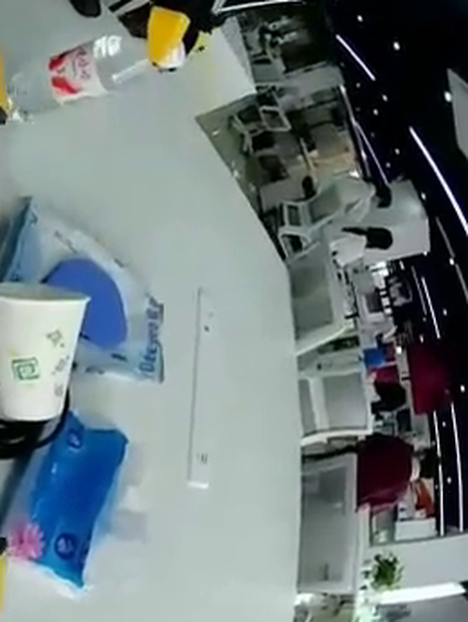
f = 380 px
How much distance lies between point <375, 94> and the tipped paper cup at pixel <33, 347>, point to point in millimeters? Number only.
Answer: 6865
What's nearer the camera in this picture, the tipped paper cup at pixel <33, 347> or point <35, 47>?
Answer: tipped paper cup at pixel <33, 347>
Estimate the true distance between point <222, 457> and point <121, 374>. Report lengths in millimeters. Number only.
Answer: 297
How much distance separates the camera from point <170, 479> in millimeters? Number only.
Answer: 454
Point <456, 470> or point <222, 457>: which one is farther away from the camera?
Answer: point <456, 470>
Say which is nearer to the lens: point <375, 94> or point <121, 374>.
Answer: point <121, 374>
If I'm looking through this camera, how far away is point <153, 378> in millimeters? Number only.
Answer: 425
